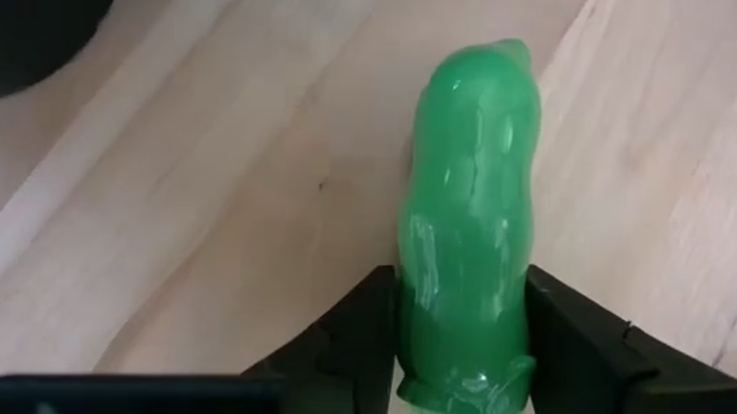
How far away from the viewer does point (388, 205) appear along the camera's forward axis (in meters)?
0.109

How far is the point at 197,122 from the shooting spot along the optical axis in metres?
0.112

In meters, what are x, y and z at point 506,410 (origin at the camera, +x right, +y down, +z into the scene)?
(0.024, 0.035, 0.076)

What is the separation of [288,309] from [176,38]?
0.072 meters

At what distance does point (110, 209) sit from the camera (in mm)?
109

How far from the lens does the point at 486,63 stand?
8.1 cm

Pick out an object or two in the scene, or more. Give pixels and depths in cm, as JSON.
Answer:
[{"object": "green pepper", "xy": [468, 232], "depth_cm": 7.6}]

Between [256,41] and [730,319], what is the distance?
136mm

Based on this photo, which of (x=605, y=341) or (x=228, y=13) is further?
(x=228, y=13)

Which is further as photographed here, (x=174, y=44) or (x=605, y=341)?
(x=174, y=44)

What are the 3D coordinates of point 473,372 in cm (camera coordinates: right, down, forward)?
(1.8, 2.8, 7.5)

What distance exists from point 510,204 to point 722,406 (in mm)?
45

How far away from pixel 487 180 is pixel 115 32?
0.330 ft

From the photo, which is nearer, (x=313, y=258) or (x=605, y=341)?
(x=605, y=341)

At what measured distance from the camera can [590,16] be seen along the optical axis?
117mm

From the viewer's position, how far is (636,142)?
111 millimetres

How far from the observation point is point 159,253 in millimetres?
107

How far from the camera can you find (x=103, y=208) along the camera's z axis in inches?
4.28
